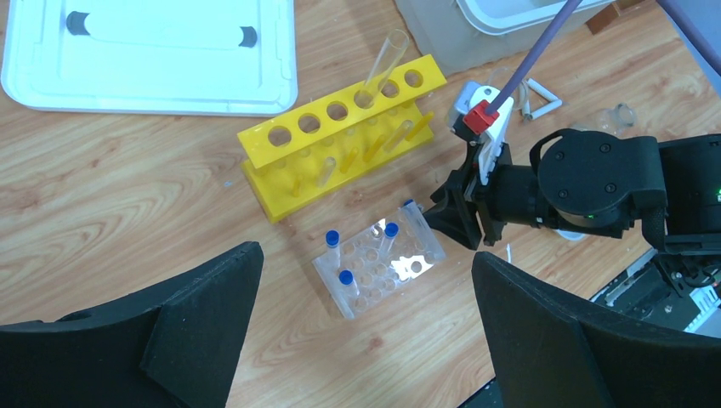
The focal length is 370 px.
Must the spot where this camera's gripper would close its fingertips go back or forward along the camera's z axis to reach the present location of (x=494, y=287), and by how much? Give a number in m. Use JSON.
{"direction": "back", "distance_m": 0.027}

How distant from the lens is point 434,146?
0.490 meters

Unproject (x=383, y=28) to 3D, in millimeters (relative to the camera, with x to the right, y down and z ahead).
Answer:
(23, -249, 507)

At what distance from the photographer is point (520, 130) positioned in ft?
1.736

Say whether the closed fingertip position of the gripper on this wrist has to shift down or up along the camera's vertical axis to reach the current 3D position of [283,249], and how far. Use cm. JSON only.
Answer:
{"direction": "down", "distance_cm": 2.9}

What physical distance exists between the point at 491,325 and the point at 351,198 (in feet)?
1.090

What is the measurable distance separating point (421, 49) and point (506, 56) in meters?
0.135

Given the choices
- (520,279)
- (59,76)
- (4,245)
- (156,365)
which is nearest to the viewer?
(156,365)

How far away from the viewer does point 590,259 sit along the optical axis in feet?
1.684

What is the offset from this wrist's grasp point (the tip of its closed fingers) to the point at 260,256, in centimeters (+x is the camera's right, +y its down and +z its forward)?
(-4.4, 0.2, 0.3)

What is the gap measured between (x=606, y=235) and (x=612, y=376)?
0.901ft

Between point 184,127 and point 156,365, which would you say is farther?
point 184,127

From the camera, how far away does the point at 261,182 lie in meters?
0.410

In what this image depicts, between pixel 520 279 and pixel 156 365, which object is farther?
pixel 520 279

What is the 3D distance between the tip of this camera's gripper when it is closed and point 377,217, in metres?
0.301

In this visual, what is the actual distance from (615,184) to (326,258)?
0.883 feet

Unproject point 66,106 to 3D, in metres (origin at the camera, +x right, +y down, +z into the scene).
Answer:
(-0.313, -0.106, 0.378)

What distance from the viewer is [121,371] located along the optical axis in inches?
2.61

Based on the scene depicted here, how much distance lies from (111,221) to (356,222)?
0.261 m

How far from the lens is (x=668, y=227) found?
269mm

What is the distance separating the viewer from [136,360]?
70mm

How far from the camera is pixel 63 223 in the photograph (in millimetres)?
367

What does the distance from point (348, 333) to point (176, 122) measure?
30.8 centimetres

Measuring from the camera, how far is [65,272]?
35.9 cm

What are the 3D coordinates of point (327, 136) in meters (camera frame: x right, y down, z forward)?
(-0.038, -0.070, 0.361)

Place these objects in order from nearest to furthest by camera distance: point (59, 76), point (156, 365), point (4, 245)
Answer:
point (156, 365), point (4, 245), point (59, 76)

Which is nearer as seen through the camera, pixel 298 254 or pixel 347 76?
pixel 298 254
